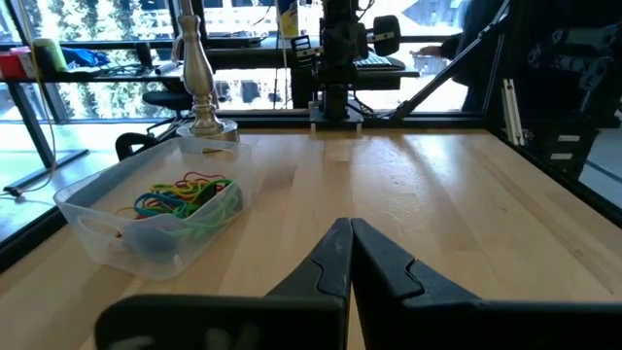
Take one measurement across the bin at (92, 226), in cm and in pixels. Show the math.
Physical span ~ 25.4 cm
Opposite edges: (83, 248), (252, 170)
Apparent span = sqrt((252 - 83)**2 + (248 - 170)**2) = 186 px
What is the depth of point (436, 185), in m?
0.490
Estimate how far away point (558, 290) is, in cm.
30.0
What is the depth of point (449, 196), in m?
0.457
